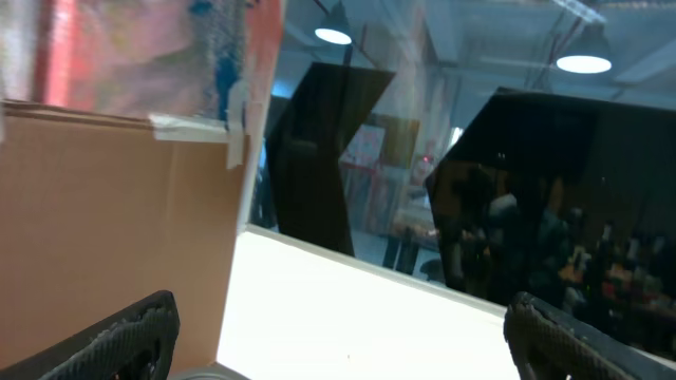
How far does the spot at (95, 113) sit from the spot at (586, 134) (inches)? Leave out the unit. 31.9
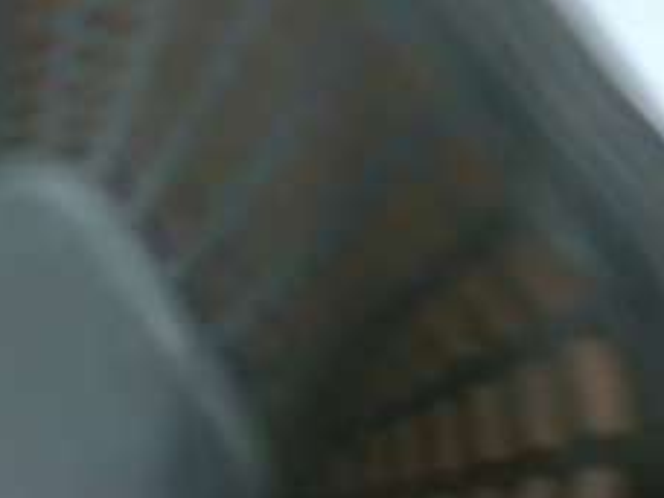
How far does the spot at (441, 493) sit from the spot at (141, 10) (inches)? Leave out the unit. 8.0
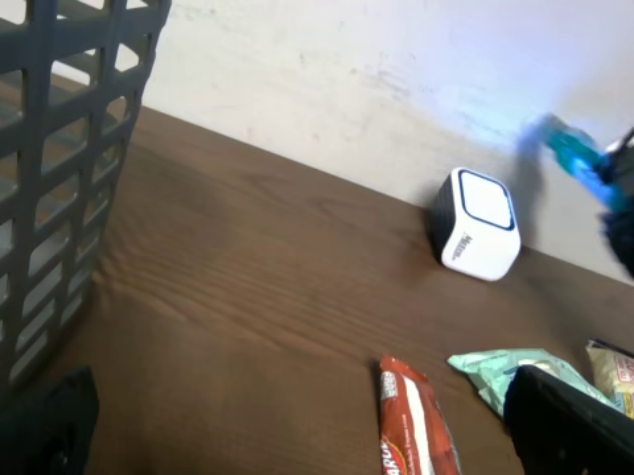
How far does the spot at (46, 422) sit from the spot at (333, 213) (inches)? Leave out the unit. 17.9
